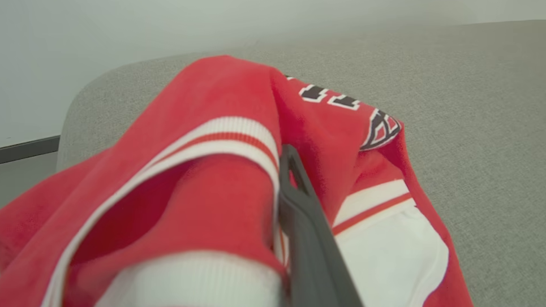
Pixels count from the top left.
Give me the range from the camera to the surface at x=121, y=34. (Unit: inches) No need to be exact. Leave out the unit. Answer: 19
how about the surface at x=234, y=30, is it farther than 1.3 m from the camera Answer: No.
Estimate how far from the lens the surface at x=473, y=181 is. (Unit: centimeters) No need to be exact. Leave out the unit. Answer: 23
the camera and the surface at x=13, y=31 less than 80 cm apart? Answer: Yes.
